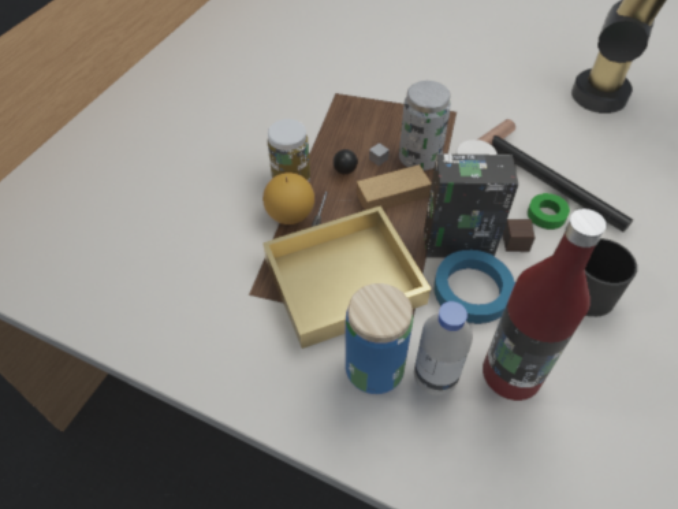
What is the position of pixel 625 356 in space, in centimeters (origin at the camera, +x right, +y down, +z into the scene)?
(37.6, 13.3, 77.4)

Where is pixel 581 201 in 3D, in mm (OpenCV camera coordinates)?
(383, -84, 918)

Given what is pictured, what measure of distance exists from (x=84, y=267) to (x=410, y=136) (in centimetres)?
54.6

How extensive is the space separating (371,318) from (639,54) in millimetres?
698

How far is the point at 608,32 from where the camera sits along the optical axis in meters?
0.961

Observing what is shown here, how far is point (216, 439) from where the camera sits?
54.45 inches

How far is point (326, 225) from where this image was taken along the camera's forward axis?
2.830 ft

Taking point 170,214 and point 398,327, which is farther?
point 170,214

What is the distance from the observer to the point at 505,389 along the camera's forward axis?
0.724 metres

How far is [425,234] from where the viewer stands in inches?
34.64

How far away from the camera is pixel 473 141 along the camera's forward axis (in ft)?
2.749

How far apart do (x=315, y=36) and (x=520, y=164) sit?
21.56 inches

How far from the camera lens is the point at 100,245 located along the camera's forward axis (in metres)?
0.891

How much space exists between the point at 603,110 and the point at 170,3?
901mm

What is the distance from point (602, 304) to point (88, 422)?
1197 millimetres

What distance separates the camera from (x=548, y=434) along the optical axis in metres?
0.712

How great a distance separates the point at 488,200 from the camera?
768 mm

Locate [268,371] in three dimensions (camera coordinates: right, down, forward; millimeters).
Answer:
(-92, 153, 763)

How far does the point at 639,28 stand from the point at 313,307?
27.31 inches
